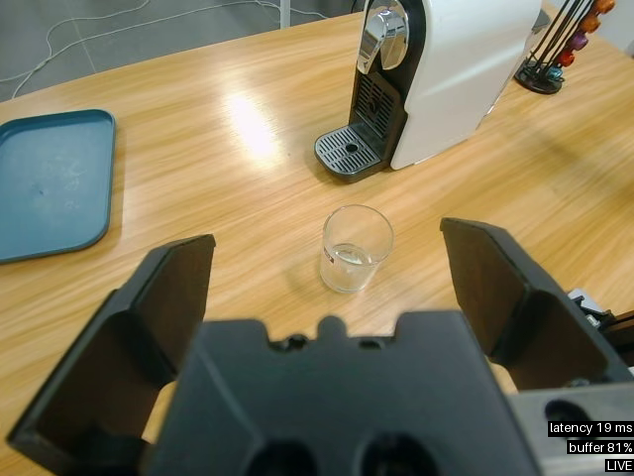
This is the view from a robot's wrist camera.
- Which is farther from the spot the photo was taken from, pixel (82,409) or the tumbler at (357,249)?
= tumbler at (357,249)
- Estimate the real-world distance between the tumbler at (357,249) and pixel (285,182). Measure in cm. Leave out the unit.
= 14.3
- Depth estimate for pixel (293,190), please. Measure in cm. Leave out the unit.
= 41.0
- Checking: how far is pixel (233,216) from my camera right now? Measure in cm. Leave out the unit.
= 38.2
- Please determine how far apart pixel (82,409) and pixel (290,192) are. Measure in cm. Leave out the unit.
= 36.7
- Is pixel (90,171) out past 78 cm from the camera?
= no
